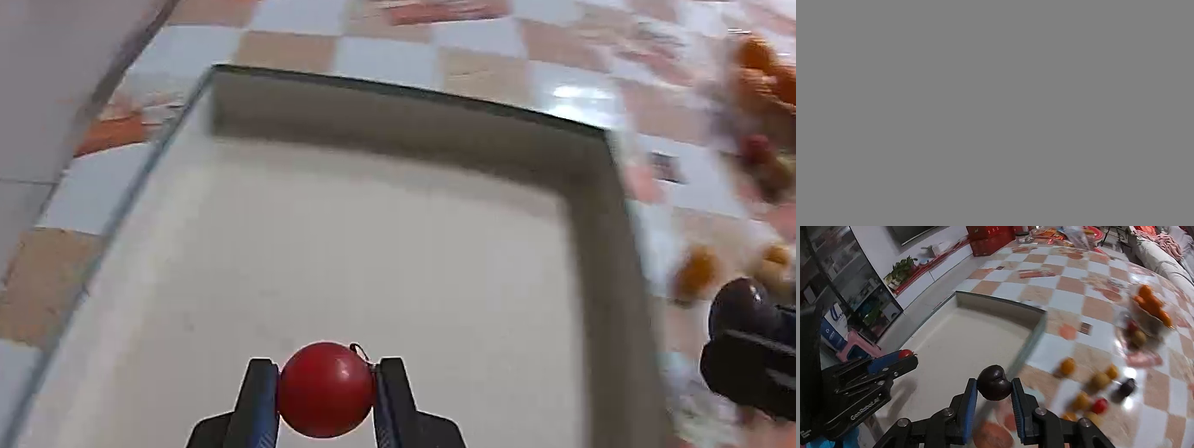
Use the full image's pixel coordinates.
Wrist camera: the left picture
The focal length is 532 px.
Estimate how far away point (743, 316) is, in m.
0.115
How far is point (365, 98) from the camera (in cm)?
24.8
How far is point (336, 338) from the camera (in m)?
0.200
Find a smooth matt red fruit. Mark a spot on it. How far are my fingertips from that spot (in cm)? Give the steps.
Where the fingertips would meet: at (326, 376), depth ≈ 13.1 cm
Smooth matt red fruit: at (326, 401), depth ≈ 11.0 cm
Ahead = object depth - fingertip depth = 11.0 - 13.1 = -2.1 cm
Right of the fingertips ≈ 0.0 cm
Down from the fingertips ≈ 0.0 cm
Straight-line distance = √(ahead² + right² + down²) = √((-2.1)² + 0.0² + 0.0²) = 2.1 cm
